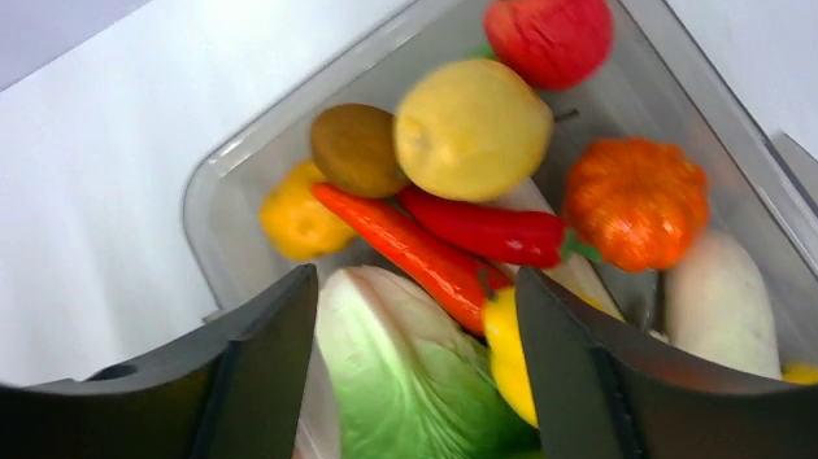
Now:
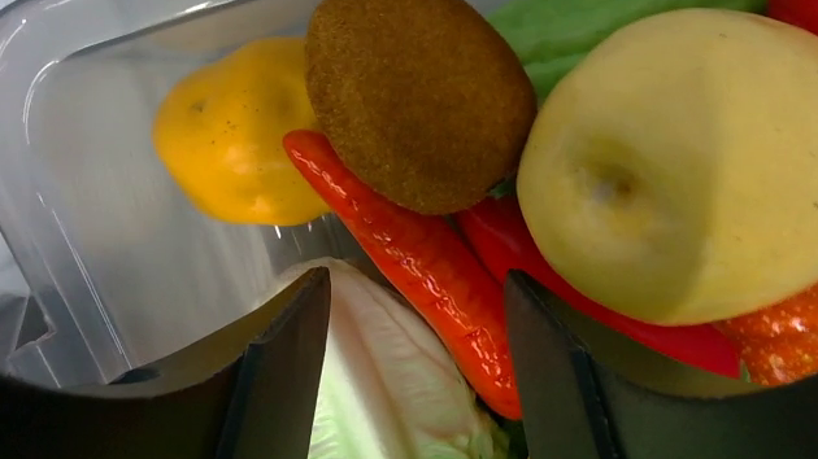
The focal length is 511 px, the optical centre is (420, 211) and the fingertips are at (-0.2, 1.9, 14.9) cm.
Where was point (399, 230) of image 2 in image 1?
[371, 213]
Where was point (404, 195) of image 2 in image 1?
[366, 190]
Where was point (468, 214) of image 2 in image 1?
[403, 197]
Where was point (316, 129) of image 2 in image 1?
[326, 180]
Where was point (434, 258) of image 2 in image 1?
[392, 225]
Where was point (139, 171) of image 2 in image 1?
[254, 244]
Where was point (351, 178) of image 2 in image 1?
[344, 196]
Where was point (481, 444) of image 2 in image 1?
[465, 349]
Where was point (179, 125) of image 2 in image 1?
[268, 206]
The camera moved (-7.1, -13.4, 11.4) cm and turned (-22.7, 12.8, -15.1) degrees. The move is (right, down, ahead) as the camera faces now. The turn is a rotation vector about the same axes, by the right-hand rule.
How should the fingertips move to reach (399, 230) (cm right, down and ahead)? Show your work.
Match in image 1: (371, 213)
Lens distortion: small
Corrected for the turn = (371, 213) rotated by (22.7, -12.8, 15.1) degrees = (272, -36)
Disparity in y = -36 - 230 = -266 px
Pixels from centre = -36 - 211 = -247 px
Depth = (focal length · move down - pixels from centre · move ahead) / disparity = (511 · (-13.4) - (-247) · 11.4) / (-266) = (-6847.4 - (-2815.8)) / (-266) = -4031.6 / (-266) = 15.2 cm
Right of the camera = (x - centre x) · depth / focal length = (399 - 420) · 15.2 / 511 = -0.6 cm
Down from the camera = (y - centre y) · depth / focal length = (230 - 211) · 15.2 / 511 = 0.6 cm
Offset = (right, down, depth) - fingertips = (-0.6, 0.6, 15.2) - (-0.2, 1.9, 14.9) = (-0.4, -1.3, 0.3) cm
If I closed now, would that point be between the fingertips? maybe
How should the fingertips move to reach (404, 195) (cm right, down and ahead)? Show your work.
Match in image 1: (366, 190)
Lens distortion: small
Corrected for the turn = (366, 190) rotated by (22.7, -12.8, 15.1) degrees = (271, -67)
Disparity in y = -67 - 195 = -262 px
Pixels from centre = -67 - 211 = -278 px
Depth = (focal length · move down - pixels from centre · move ahead) / disparity = (511 · (-13.4) - (-278) · 11.4) / (-262) = (-6847.4 - (-3169.2)) / (-262) = -3678.2 / (-262) = 14.0 cm
Right of the camera = (x - centre x) · depth / focal length = (404 - 420) · 14.0 / 511 = -0.4 cm
Down from the camera = (y - centre y) · depth / focal length = (195 - 211) · 14.0 / 511 = -0.4 cm
Offset = (right, down, depth) - fingertips = (-0.4, -0.4, 14.0) - (-0.2, 1.9, 14.9) = (-0.2, -2.3, -0.9) cm
If I closed now, would that point be between the fingertips? no
